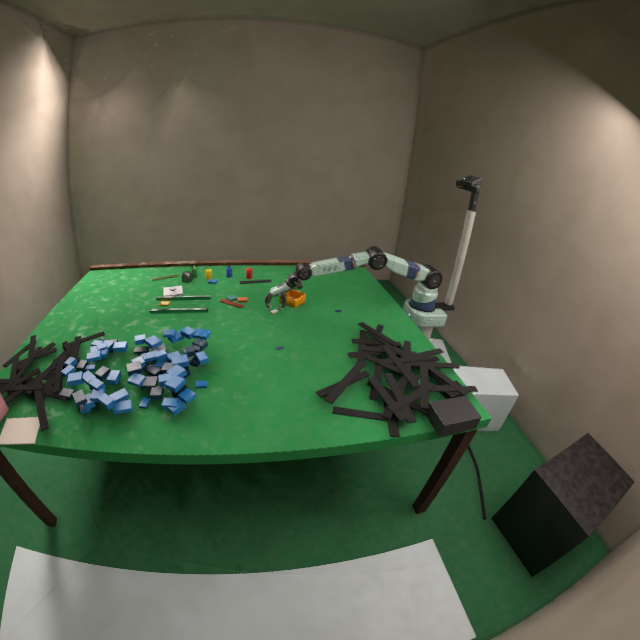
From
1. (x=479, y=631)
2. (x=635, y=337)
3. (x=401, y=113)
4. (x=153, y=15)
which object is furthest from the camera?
(x=401, y=113)

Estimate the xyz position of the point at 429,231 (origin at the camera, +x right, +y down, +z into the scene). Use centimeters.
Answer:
(120.1, -97.1, 334.1)

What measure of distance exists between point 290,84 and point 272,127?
21.61 inches

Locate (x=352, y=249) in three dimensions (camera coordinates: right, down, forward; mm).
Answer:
(416, -902, 4079)

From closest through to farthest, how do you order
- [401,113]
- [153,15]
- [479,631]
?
[479,631]
[153,15]
[401,113]

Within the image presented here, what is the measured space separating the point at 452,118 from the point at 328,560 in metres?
3.70

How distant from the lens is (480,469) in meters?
1.74

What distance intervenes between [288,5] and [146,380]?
349.3 cm

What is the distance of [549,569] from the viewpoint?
107.0cm

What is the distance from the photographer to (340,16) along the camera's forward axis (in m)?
2.33

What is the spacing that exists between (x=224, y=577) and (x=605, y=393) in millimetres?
2249

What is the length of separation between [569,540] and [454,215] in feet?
9.23

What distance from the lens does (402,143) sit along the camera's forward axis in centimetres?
348.7

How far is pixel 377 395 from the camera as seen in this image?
1.16 meters

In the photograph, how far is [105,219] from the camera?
3.18m

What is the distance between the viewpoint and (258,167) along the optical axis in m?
3.33

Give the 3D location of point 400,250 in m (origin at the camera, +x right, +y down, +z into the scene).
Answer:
(1.039, -0.897, 4.046)

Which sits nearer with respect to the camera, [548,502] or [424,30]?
[548,502]

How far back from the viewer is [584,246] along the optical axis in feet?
4.95

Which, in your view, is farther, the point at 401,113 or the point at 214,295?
the point at 401,113

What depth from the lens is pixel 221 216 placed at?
352.5 centimetres

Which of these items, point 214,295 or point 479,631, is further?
point 214,295

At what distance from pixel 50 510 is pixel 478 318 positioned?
3.39 m
